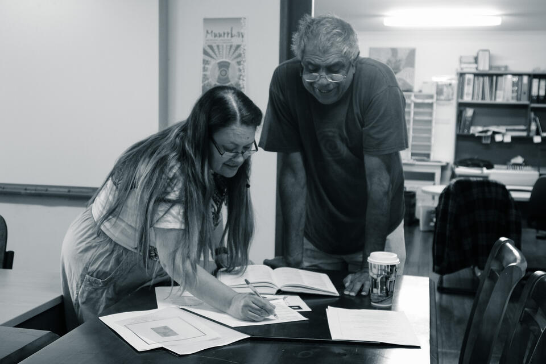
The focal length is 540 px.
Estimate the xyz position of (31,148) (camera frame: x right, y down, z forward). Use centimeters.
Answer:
(-139, -20, 311)

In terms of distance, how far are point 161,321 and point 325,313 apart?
16.1 inches

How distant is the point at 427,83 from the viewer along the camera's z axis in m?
7.31

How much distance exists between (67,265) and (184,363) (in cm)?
76

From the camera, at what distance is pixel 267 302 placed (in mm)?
1314

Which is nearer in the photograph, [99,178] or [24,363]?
[24,363]

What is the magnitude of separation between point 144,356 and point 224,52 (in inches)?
80.9

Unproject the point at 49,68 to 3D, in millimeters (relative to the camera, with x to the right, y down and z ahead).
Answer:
(-1259, -638, 3033)

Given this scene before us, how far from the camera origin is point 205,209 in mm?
1467

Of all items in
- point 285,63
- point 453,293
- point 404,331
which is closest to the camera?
point 404,331

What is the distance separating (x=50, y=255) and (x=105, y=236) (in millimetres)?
1816

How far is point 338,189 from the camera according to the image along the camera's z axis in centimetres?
195

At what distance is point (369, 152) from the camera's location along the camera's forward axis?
5.91ft

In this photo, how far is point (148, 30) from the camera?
2.87 meters

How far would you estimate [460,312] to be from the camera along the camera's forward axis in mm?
3516

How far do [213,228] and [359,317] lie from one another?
1.67ft

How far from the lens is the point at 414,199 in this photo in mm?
6664

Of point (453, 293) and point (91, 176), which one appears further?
point (453, 293)

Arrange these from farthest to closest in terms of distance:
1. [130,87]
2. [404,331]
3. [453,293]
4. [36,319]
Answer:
1. [453,293]
2. [130,87]
3. [36,319]
4. [404,331]

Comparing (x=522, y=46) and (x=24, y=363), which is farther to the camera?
(x=522, y=46)

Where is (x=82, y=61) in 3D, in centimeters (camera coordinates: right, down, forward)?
(-105, -67, 299)

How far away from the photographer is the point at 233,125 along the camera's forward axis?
59.3 inches

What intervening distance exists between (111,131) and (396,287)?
6.43ft
